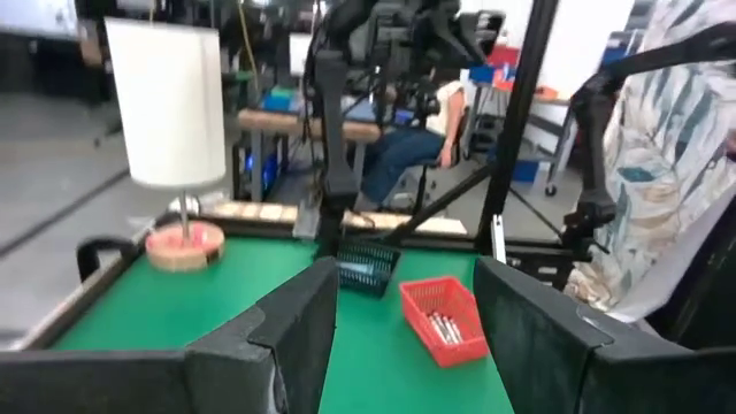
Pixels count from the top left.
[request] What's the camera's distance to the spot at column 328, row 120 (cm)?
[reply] Roughly 76.1 cm
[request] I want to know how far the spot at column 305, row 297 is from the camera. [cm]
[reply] Roughly 7.8 cm
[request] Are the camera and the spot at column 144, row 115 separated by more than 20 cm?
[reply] Yes
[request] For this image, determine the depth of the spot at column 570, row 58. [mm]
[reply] Roughly 4011 mm
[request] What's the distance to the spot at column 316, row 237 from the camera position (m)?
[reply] Roughly 0.810 m
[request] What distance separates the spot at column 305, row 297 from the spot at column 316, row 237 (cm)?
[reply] Roughly 74.1 cm
